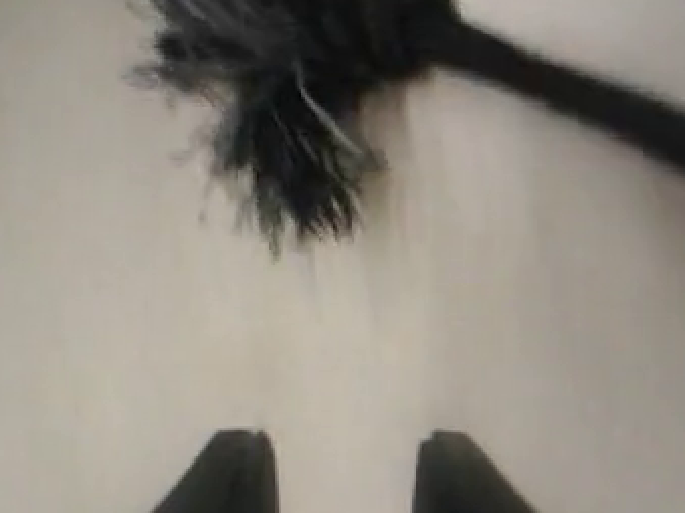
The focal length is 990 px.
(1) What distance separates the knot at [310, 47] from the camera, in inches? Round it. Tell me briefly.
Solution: Maybe 8 in.
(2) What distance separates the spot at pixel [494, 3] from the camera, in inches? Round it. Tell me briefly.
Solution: Maybe 8 in.
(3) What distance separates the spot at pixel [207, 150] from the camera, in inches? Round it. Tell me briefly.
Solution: Maybe 8 in.
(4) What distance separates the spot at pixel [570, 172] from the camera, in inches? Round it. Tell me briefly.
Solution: Maybe 8 in.
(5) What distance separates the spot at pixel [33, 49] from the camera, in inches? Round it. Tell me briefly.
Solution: Maybe 9 in.
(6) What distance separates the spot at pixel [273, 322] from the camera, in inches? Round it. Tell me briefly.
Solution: Maybe 9 in.
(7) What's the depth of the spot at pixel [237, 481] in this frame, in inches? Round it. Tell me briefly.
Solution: Looks like 4 in.
